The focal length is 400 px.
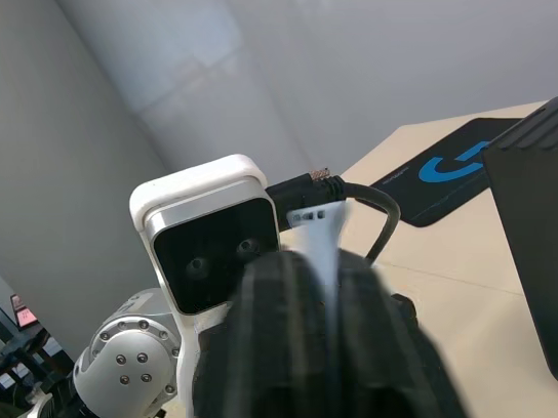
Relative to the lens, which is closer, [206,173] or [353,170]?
[206,173]

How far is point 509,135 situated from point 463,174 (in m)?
0.40

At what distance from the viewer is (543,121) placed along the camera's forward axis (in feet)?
0.59

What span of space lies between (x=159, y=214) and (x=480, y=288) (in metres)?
0.32

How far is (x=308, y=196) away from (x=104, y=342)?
0.14 m

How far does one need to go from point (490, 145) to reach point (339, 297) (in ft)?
0.51

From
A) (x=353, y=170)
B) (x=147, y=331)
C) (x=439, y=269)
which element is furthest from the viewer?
(x=353, y=170)

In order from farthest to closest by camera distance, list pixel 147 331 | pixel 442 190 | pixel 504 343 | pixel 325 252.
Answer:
pixel 442 190 → pixel 504 343 → pixel 147 331 → pixel 325 252

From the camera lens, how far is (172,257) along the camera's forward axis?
13.5cm

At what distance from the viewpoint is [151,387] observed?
213 mm

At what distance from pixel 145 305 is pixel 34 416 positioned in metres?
0.11

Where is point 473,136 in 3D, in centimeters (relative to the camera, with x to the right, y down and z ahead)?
(30.9, -11.5, 65.9)

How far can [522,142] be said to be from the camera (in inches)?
7.03

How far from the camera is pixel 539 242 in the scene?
0.714 feet

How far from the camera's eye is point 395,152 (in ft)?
2.54

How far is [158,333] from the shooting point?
210 millimetres

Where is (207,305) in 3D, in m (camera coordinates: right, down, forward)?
(-0.027, 0.037, 0.151)

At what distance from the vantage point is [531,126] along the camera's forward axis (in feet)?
0.60

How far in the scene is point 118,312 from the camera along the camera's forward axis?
0.744 feet

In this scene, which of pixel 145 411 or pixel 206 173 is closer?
pixel 206 173

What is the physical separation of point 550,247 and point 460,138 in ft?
1.64

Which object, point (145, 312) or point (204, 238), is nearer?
point (204, 238)

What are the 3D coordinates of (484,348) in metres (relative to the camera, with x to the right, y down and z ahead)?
(0.153, 0.105, 0.306)
